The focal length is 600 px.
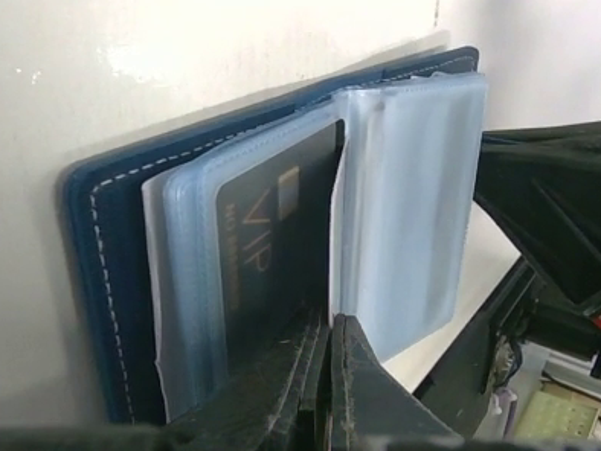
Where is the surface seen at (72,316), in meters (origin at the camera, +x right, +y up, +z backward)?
(-0.041, -0.016, -0.110)

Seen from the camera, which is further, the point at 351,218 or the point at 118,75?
the point at 351,218

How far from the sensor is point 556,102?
15.35 inches

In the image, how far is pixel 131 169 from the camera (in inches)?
4.22

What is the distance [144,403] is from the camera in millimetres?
125

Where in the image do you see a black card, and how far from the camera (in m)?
(267,244), 0.134 m

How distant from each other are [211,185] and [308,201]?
40mm

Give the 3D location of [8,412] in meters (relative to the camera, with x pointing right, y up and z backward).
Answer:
(-0.050, -0.032, -0.104)

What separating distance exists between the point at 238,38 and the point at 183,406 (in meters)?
0.078

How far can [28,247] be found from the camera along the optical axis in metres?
0.099

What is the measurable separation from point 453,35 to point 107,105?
0.496 feet

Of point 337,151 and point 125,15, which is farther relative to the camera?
point 337,151

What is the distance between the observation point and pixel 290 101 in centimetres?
14.3

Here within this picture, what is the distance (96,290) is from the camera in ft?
0.355

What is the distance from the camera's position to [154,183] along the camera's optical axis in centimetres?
10.7

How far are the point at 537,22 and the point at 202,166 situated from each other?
0.254 m

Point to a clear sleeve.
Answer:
[414, 212]

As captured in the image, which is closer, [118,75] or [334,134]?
[118,75]

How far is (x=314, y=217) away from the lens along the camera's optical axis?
0.152 m
